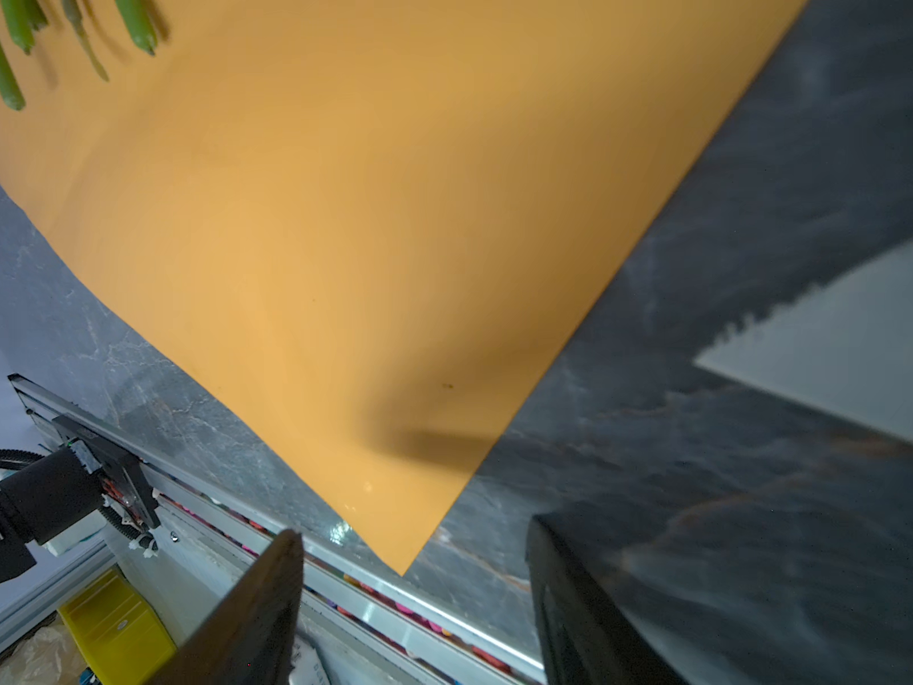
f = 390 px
In the camera picture, the jaws need to travel toward the pale strip located at (840, 344) by going up.
The pale strip located at (840, 344) has a depth from the camera of 0.05 metres.
In this image, the pale strip located at (840, 344) sits on the gripper's right.
